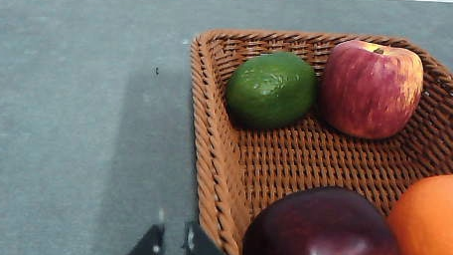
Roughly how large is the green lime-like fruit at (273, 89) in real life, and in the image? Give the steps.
Actual size ≈ 7.1 cm
Opposite edges: (227, 97), (316, 83)
Size in the image = √((316 - 227)² + (97 - 83)²) = 90 px
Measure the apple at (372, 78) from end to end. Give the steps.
Actual size ≈ 6.9 cm
Opposite edges: (361, 136), (379, 45)
Size in the image = √((379 - 361)² + (136 - 45)²) = 93 px
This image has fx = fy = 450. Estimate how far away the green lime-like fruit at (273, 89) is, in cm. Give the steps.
Distance from the camera = focal length · actual size / size in the image = 450 · 7.1 / 90 = 35.5 cm
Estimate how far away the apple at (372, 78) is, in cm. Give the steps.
Distance from the camera = focal length · actual size / size in the image = 450 · 6.9 / 93 = 33.4 cm
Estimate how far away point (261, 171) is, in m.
0.320
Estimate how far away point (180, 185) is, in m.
0.320
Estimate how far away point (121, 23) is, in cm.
58.8
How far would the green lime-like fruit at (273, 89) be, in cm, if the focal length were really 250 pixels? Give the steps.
Distance from the camera = focal length · actual size / size in the image = 250 · 7.1 / 90 = 19.7 cm
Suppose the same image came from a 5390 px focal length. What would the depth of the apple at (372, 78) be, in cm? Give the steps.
Distance from the camera = focal length · actual size / size in the image = 5390 · 6.9 / 93 = 399.9 cm
